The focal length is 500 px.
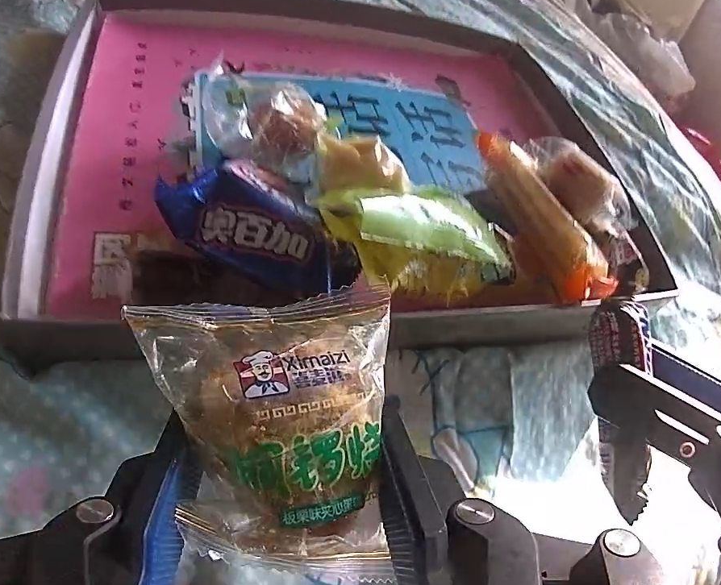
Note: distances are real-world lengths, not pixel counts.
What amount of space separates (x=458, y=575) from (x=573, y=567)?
21mm

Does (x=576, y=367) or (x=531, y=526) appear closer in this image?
(x=531, y=526)

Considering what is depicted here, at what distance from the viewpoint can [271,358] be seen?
0.322ft

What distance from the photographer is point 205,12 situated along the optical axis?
10.24 inches

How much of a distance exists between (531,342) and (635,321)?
0.234 ft

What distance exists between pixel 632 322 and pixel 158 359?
0.454 ft

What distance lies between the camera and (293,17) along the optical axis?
0.923 feet

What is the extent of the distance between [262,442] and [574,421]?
178 millimetres

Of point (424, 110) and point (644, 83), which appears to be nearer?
point (424, 110)

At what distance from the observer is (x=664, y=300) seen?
224 mm

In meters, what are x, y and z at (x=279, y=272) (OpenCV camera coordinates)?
(-0.025, -0.006, 0.150)

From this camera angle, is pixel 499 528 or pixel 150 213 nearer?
pixel 499 528

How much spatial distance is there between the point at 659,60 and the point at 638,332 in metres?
1.41

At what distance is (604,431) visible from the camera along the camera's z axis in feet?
0.49

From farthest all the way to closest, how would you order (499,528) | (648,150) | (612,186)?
(648,150)
(612,186)
(499,528)

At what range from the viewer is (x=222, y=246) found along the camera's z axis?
0.485 feet

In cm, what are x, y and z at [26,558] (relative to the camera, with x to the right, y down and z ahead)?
(-5.4, 4.6, 6.1)

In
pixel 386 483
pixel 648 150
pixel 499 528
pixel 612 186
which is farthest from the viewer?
pixel 648 150

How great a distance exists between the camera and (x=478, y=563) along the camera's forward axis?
0.07 metres

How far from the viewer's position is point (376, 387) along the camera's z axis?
0.11 meters

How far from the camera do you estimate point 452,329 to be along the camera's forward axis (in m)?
0.18

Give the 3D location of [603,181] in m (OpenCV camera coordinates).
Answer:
(0.115, -0.051, 0.210)

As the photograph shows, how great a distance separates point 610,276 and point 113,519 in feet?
0.77
